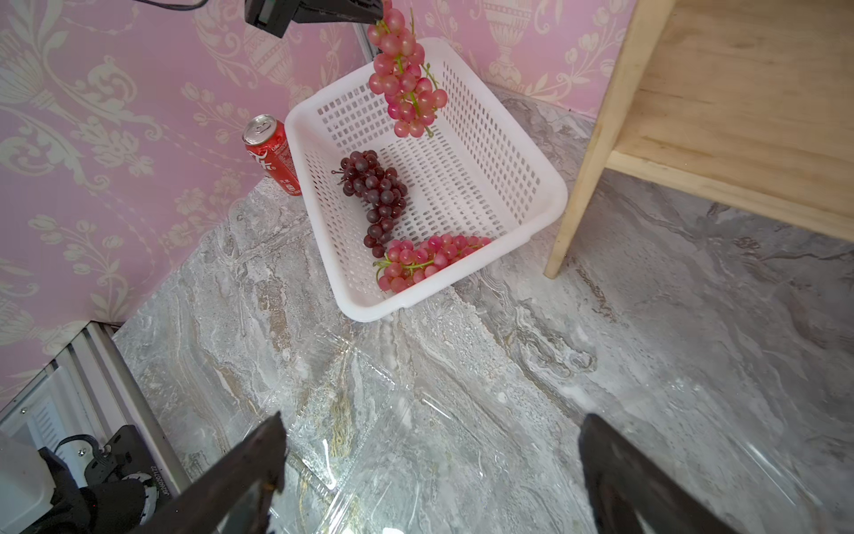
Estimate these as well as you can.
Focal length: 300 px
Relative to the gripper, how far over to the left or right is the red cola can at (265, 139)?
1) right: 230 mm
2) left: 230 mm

2

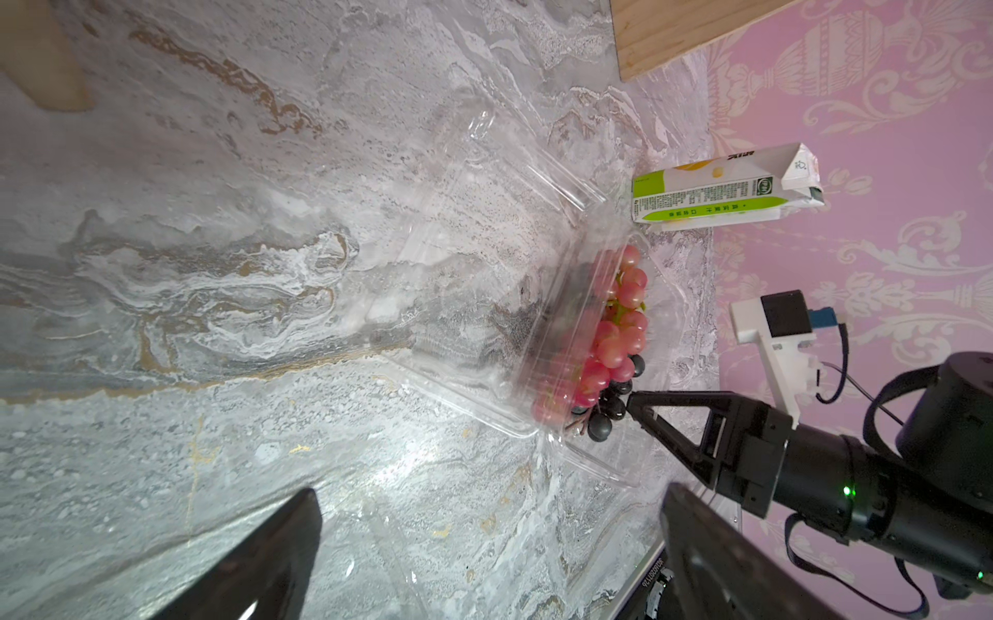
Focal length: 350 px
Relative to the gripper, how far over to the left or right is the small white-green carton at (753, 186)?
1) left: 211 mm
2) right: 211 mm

2

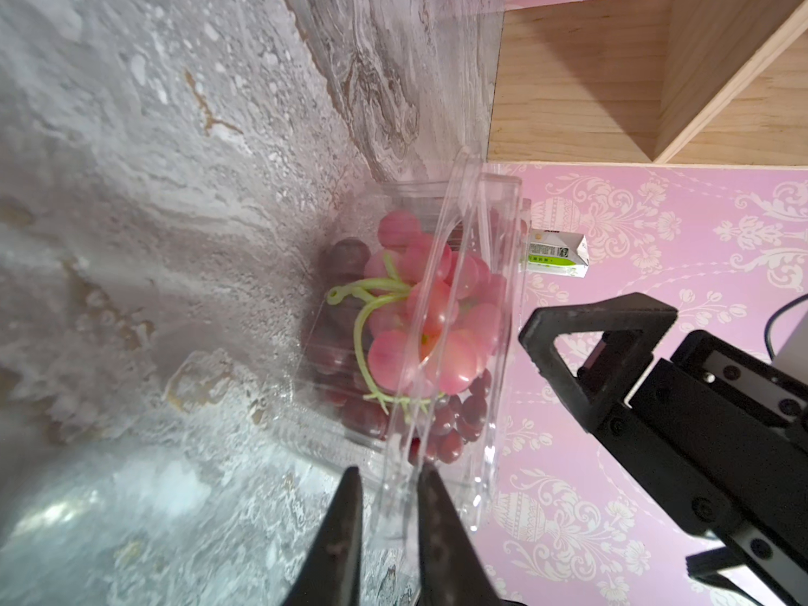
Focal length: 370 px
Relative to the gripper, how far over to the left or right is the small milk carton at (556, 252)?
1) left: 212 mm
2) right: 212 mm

2

